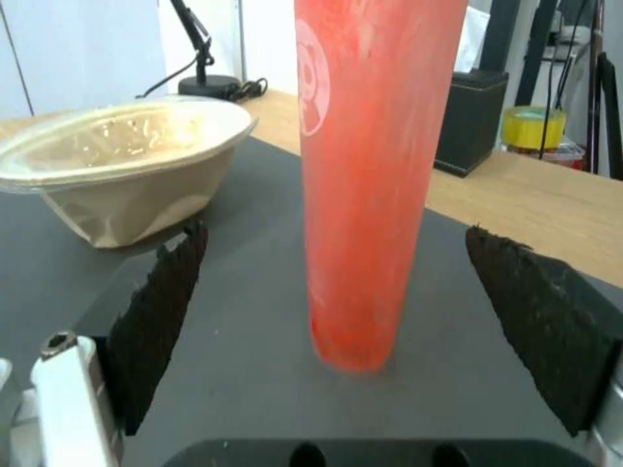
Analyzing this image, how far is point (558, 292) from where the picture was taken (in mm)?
83

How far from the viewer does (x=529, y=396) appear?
0.18 meters

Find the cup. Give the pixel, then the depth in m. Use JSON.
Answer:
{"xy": [364, 194], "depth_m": 0.138}

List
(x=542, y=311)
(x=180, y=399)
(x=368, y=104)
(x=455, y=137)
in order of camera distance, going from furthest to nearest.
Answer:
(x=455, y=137) > (x=180, y=399) > (x=368, y=104) > (x=542, y=311)

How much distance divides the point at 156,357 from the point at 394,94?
10.4 cm

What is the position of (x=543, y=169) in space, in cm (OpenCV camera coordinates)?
(33.9, -7.0, 45.5)

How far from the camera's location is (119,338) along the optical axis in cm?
7.2

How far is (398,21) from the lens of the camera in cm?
10.8

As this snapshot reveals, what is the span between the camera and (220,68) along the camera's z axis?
0.92m

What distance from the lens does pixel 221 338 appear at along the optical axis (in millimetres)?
211

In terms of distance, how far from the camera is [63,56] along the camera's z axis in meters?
0.90

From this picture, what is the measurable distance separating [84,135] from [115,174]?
13.2cm

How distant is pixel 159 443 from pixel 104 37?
1111mm

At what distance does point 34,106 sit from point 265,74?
2.159 ft

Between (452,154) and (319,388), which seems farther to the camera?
(452,154)

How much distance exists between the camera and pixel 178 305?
99mm

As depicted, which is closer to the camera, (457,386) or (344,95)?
(344,95)

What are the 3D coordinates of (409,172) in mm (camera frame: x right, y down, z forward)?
(43, -20, 136)
